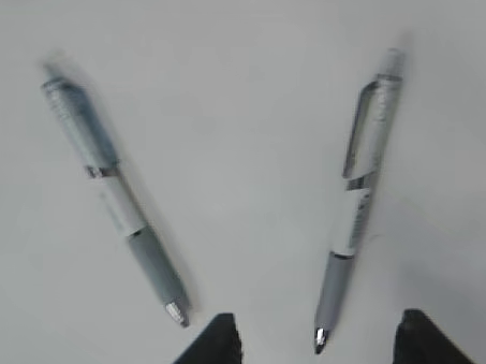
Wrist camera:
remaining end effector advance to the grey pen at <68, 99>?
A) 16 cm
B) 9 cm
A) 16 cm
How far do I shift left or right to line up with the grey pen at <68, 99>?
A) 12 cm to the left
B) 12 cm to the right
A) 12 cm to the left
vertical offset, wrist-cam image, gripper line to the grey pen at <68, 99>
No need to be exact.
2 cm up.
